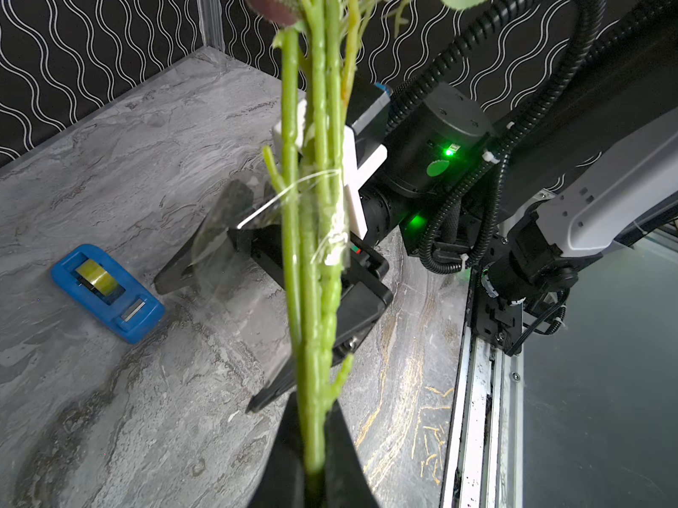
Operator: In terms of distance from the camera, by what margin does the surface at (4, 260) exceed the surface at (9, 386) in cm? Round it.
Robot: 5 cm
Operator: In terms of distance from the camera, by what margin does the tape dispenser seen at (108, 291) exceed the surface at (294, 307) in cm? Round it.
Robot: 23 cm
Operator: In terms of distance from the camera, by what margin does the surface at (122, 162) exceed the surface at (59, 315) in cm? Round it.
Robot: 11 cm
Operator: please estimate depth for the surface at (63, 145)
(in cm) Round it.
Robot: 41 cm
